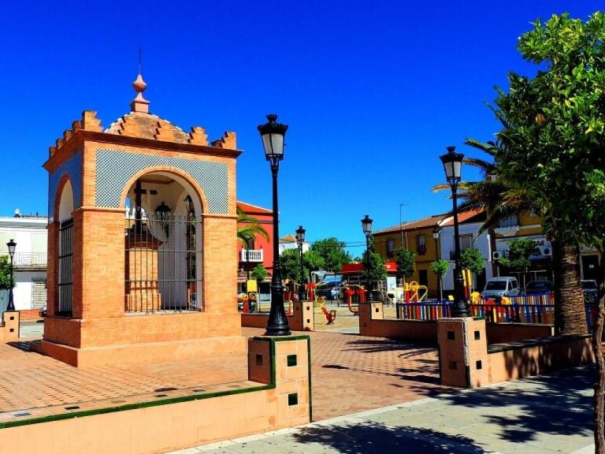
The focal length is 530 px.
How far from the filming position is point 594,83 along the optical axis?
356cm

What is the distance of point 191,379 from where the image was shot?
932cm

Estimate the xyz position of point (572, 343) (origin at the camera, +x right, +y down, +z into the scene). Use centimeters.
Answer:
(512, 221, 1021)

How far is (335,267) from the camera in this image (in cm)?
5605

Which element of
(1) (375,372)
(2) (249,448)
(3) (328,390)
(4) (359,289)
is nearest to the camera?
(2) (249,448)

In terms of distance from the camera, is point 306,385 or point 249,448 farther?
point 306,385

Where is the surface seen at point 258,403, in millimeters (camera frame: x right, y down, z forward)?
(-493, 1978, 5950)

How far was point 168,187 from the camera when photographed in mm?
16238

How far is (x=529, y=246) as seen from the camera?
35449 mm

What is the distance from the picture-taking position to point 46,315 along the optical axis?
14.1m

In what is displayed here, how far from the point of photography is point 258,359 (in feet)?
21.0

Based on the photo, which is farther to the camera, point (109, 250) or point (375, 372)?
point (109, 250)

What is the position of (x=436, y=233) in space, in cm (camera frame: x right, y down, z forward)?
(936, 47, 3730)

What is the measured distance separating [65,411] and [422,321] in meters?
11.8

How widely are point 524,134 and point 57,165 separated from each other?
42.9 ft

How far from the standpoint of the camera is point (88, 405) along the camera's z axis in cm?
499

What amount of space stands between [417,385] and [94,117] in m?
8.97

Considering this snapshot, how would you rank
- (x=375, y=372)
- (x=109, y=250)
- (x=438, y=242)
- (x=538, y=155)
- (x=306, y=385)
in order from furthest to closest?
1. (x=438, y=242)
2. (x=109, y=250)
3. (x=375, y=372)
4. (x=306, y=385)
5. (x=538, y=155)

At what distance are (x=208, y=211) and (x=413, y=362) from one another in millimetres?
6124

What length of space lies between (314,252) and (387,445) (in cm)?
5062

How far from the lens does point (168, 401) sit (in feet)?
17.4

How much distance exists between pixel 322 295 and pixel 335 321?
24.8 metres

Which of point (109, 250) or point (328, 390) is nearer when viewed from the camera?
point (328, 390)
